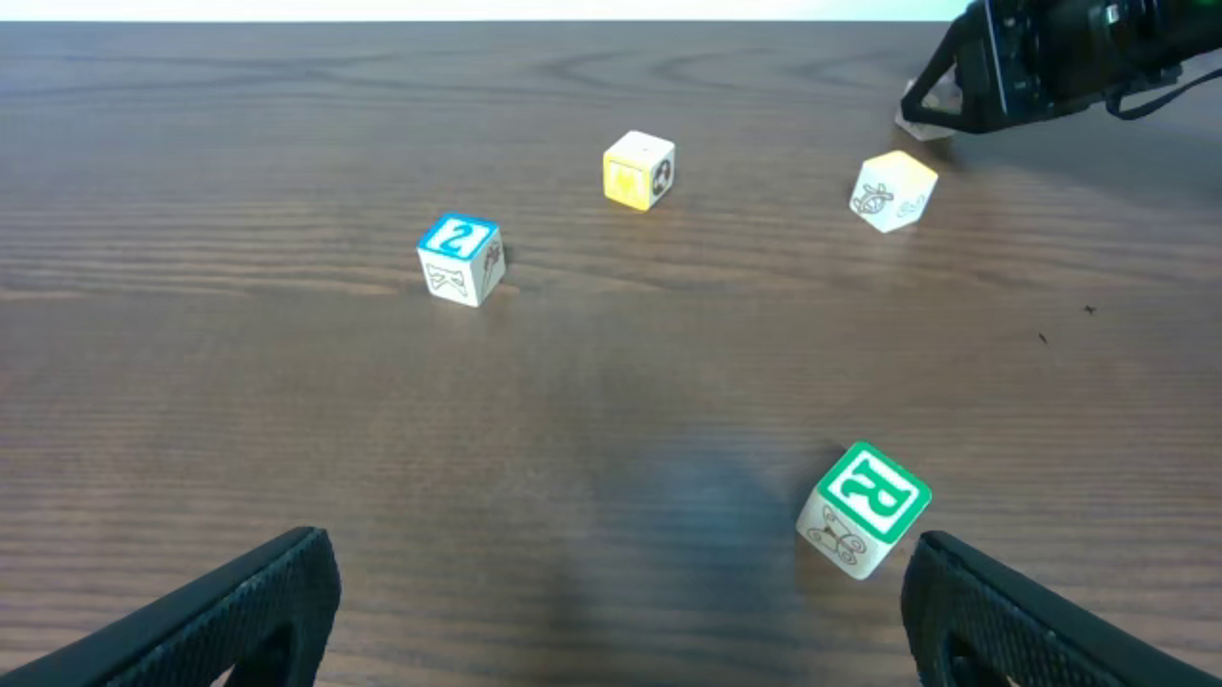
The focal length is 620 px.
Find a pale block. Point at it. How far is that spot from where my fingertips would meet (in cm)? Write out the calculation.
Where the fingertips would meet: at (610, 564), depth ≈ 9.5 cm
Pale block: at (461, 249), depth ≈ 28.6 cm
Ahead = object depth - fingertip depth = 28.6 - 9.5 = 19.1 cm
Right of the fingertips ≈ -7.1 cm
Down from the fingertips ≈ -7.8 cm
Distance = √(ahead² + right² + down²) = √(19.1² + (-7.1)² + (-7.8)²) = 21.8 cm
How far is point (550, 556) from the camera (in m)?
0.223
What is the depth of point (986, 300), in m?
0.314
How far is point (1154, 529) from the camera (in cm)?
23.2
